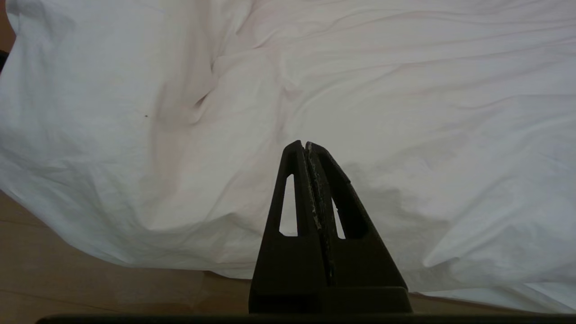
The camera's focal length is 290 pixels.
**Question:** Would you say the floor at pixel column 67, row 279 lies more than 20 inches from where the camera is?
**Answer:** yes

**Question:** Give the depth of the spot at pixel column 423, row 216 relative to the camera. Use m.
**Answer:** ~0.308 metres

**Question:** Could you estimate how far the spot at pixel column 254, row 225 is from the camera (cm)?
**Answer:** ~32.4 centimetres

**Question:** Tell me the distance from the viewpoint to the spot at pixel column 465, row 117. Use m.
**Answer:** ~0.331 metres

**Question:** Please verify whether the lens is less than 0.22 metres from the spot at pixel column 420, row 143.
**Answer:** no

